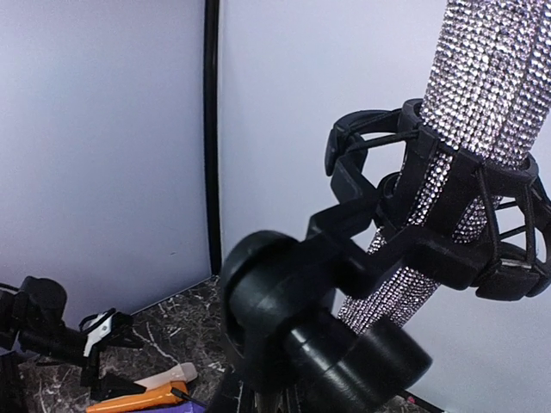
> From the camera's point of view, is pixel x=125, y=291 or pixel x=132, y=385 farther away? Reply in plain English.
That would be pixel x=125, y=291.
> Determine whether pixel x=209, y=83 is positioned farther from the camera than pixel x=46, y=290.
Yep.
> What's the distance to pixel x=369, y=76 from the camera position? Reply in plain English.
Approximately 46.9cm.
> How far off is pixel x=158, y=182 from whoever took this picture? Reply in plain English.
I'd estimate 76.5cm.
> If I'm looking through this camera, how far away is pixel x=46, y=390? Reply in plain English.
Around 47.0cm.
